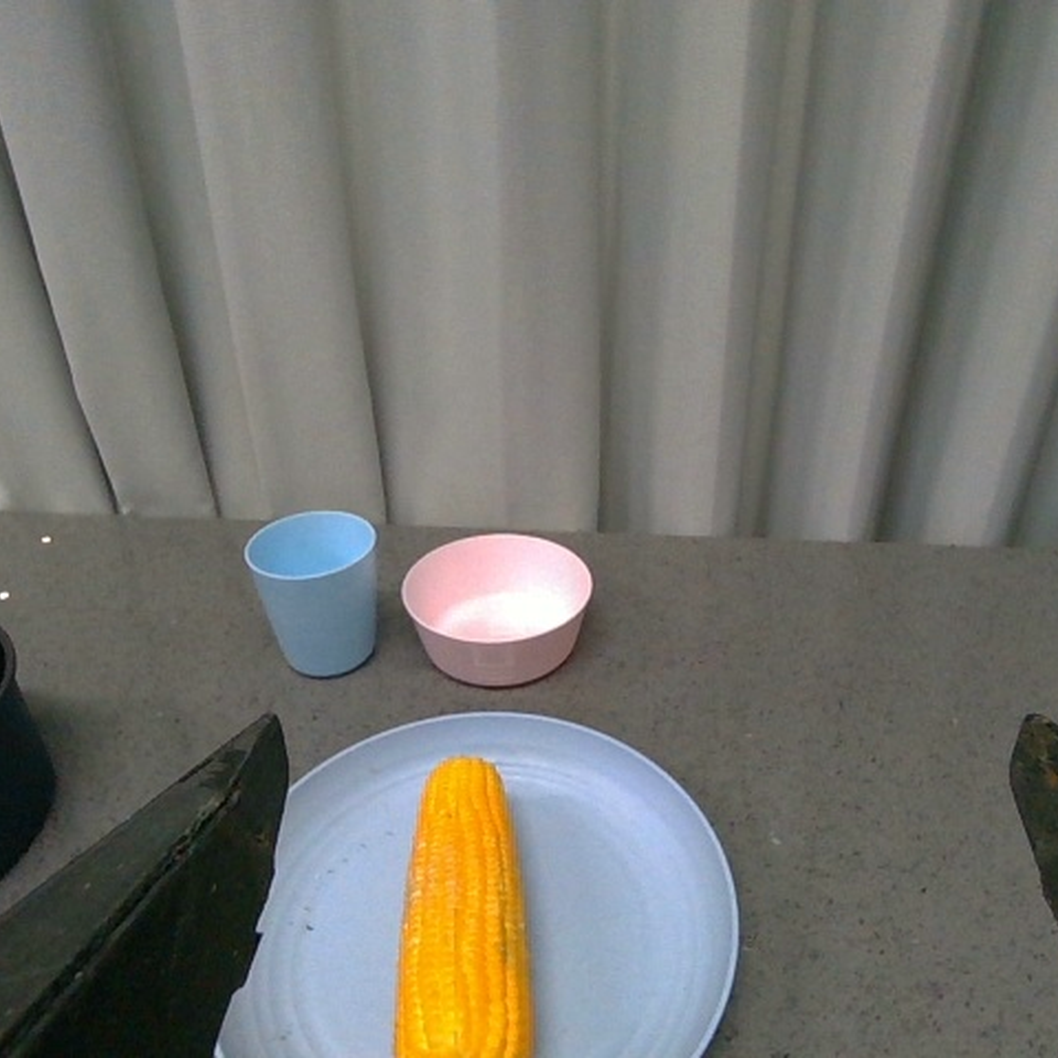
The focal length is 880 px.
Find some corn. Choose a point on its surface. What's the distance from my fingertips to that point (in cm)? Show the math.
Where the fingertips would meet: pixel (627, 736), depth ≈ 10.0 cm
Corn: pixel (461, 981), depth ≈ 31.9 cm
Ahead = object depth − fingertip depth = 31.9 − 10.0 = 21.9 cm
Right of the fingertips ≈ -4.3 cm
Down from the fingertips ≈ 13.9 cm
Total distance = √(ahead² + right² + down²) = √(21.9² + (-4.3)² + 13.9²) = 26.3 cm
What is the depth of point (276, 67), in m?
0.530
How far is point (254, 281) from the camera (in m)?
0.596
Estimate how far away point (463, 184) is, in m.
0.569
